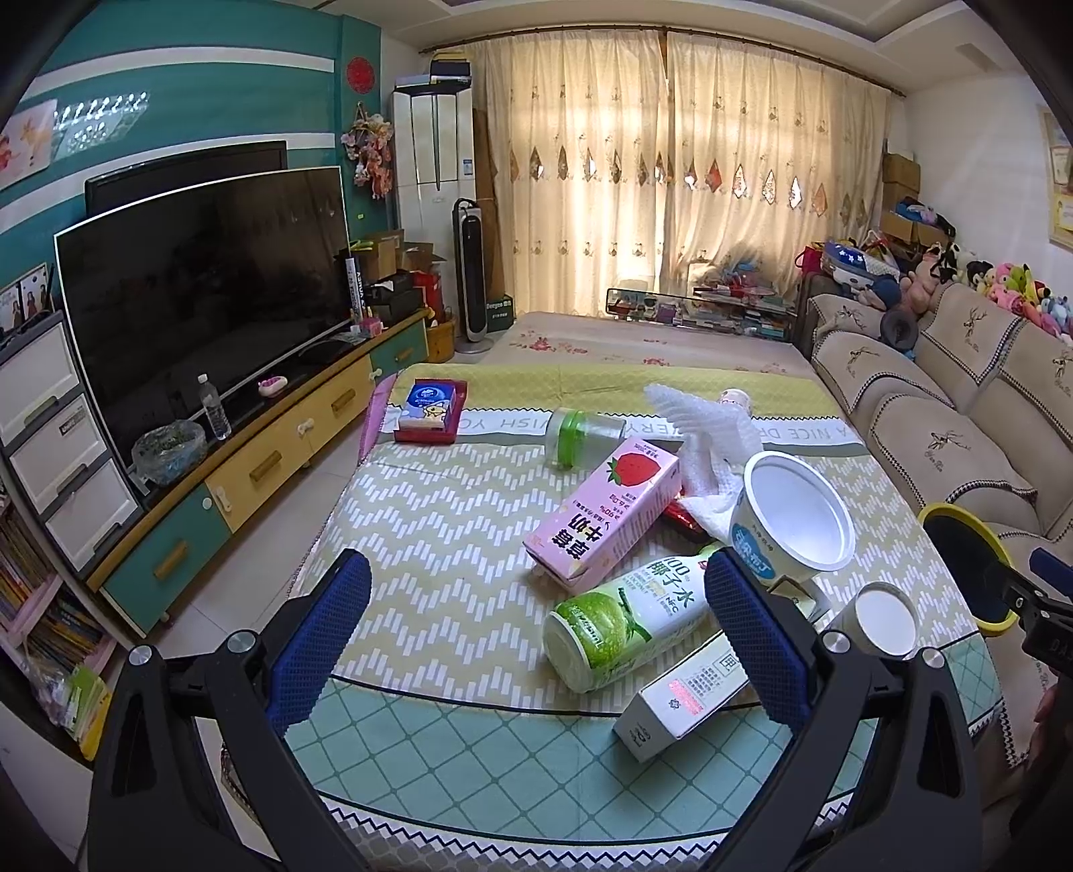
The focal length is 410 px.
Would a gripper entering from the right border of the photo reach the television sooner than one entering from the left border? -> No
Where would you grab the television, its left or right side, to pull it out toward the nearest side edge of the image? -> Left
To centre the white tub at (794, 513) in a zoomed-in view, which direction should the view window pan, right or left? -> Right
